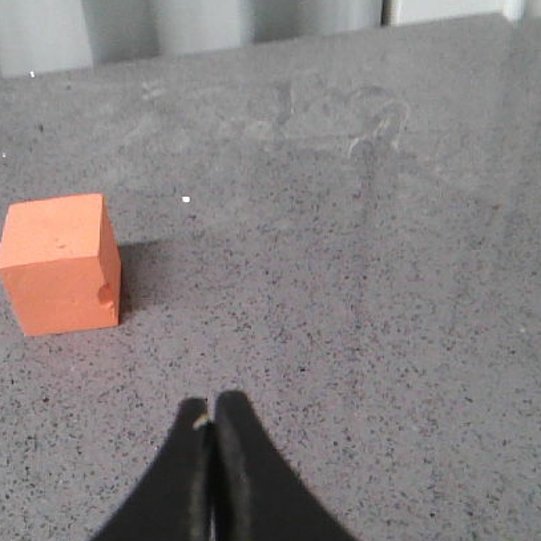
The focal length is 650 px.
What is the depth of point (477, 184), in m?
0.479
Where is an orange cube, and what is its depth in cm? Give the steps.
Location: (57, 255)
Opposite edges: (50, 199), (66, 330)
Size in pixels = √((66 − 50)² + (330 − 199)²) = 132 px
Physical size ≈ 8.2 cm
Distance from the camera = focal length × physical size ÷ size in pixels = 650 × 8.2 ÷ 132 = 40.4 cm
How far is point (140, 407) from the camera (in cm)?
36.6
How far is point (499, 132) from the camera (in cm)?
52.3
